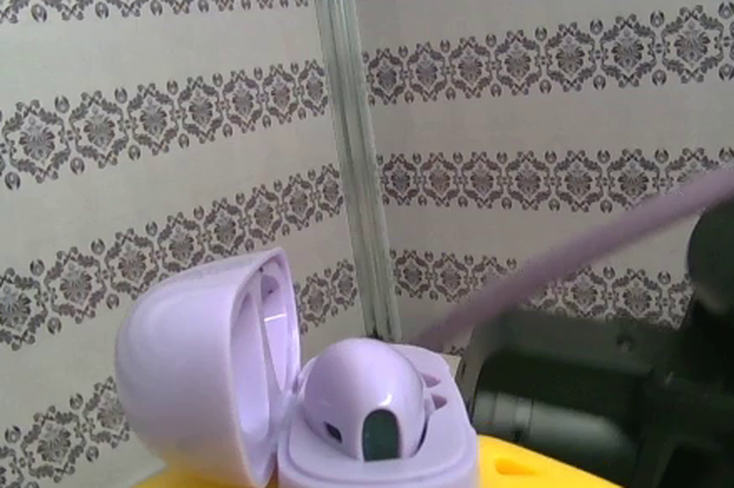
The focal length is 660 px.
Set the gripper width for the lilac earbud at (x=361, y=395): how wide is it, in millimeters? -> about 14 millimeters
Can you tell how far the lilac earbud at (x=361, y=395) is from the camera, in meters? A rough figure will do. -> about 0.07 meters
